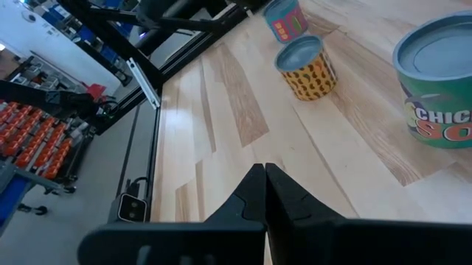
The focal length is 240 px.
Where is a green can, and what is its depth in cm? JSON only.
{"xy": [439, 81], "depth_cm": 15.2}
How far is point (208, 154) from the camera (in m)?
0.38
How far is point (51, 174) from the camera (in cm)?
288.0
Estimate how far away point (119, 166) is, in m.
2.57
